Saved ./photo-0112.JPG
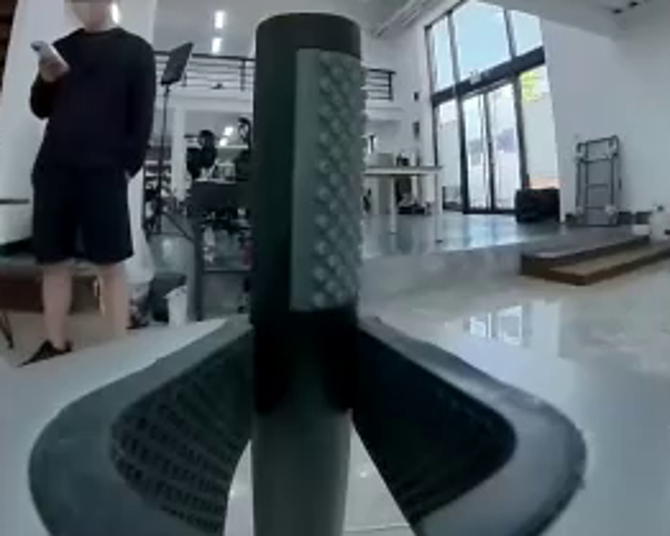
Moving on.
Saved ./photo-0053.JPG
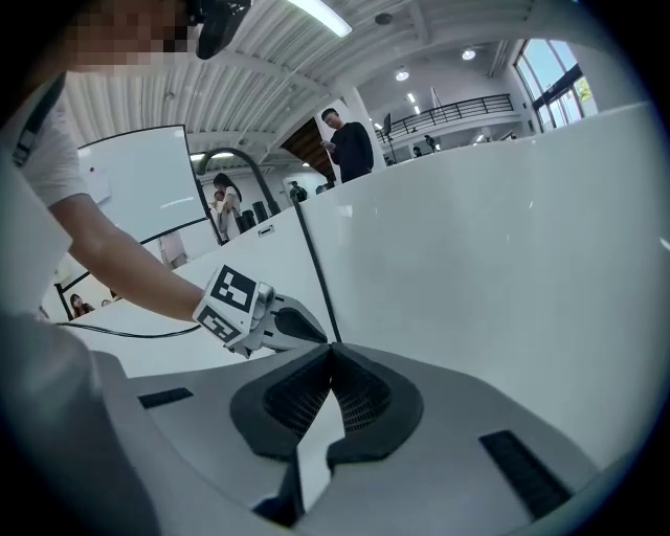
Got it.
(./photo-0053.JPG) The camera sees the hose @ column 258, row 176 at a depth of 0.5 metres.
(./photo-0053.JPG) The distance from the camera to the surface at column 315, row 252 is 0.4 metres.
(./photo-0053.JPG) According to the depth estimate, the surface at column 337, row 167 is 2.9 metres from the camera.
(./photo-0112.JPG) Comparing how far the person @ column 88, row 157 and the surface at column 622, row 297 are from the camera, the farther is the surface at column 622, row 297.
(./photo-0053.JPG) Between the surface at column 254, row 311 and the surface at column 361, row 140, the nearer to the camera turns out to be the surface at column 254, row 311.
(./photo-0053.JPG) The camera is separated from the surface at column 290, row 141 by 3.5 metres.
